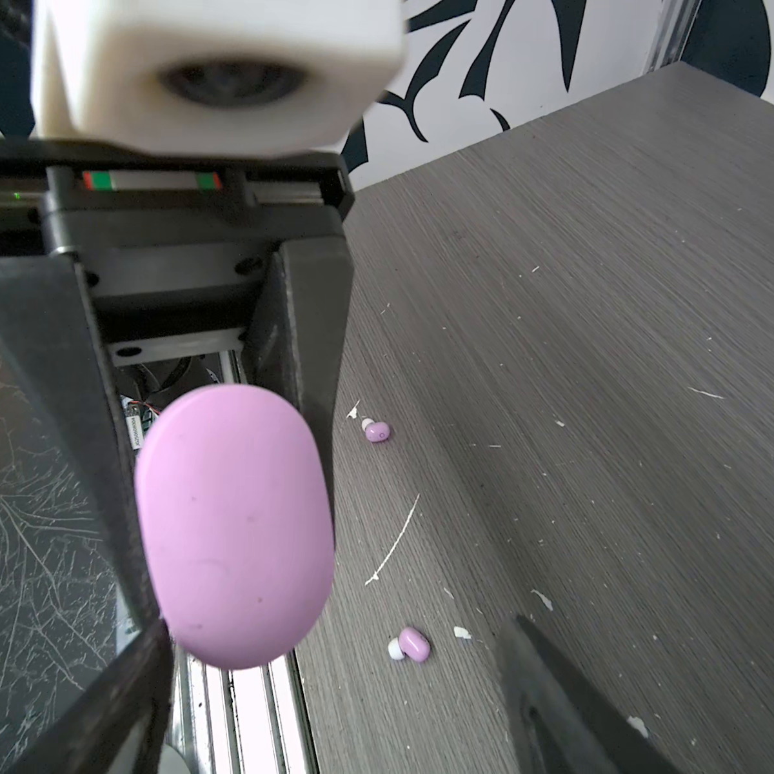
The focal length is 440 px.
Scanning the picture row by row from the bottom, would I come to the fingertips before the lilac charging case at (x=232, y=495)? Yes
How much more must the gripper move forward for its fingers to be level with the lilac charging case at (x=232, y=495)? 0.8 cm
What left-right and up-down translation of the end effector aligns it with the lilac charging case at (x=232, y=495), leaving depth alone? Left by 2.1 cm / up by 3.1 cm
